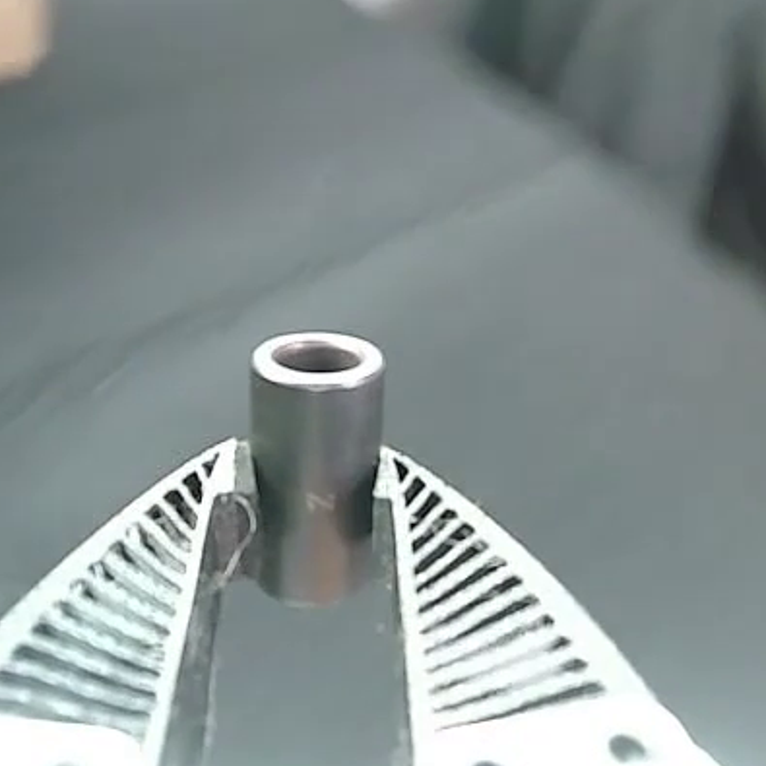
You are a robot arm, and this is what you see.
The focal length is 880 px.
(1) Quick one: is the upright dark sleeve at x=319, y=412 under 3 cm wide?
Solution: yes
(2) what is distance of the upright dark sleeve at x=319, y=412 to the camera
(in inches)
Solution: It's 5 in away.
